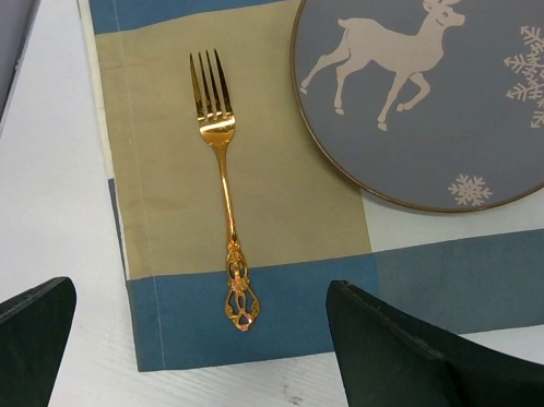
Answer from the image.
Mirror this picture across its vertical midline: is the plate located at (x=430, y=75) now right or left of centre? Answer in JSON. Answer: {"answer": "left"}
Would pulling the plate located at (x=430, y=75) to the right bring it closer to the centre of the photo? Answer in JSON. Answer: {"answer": "no"}
